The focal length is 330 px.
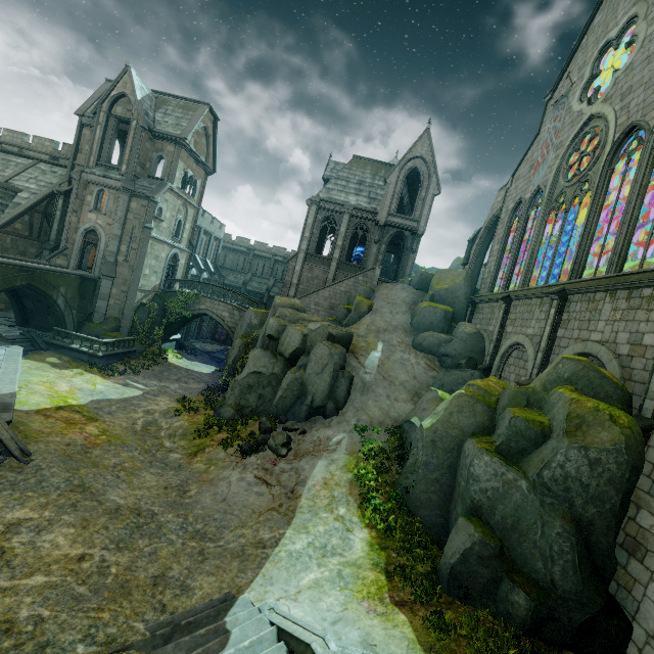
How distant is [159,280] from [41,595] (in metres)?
26.6

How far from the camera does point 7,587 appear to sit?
24.1ft

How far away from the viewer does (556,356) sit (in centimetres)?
1446

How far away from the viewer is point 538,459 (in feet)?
30.8

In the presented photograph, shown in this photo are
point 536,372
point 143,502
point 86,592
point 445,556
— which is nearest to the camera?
point 86,592

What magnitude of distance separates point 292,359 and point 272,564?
10902mm

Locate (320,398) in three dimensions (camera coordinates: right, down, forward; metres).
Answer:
(-0.34, 3.67, 16.88)

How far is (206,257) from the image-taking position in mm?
43688

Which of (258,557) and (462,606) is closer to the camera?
(462,606)

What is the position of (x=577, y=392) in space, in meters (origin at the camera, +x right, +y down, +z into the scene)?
(8.14, 2.14, 10.61)

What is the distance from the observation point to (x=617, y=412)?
29.3 ft

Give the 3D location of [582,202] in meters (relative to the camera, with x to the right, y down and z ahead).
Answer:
(12.66, -6.14, 16.17)

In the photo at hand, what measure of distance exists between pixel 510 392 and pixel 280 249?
44.2 metres

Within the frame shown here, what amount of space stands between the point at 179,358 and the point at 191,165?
18220mm

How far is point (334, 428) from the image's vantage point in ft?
52.5

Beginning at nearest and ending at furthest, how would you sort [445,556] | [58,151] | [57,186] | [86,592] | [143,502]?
[86,592], [445,556], [143,502], [57,186], [58,151]

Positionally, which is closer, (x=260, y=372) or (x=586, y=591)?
(x=586, y=591)

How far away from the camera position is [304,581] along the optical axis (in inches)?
368

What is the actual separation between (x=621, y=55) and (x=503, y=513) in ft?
90.8

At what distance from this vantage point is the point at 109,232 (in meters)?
26.9

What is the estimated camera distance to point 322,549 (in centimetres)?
1055

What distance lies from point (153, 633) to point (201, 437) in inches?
401

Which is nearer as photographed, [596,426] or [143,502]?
[596,426]
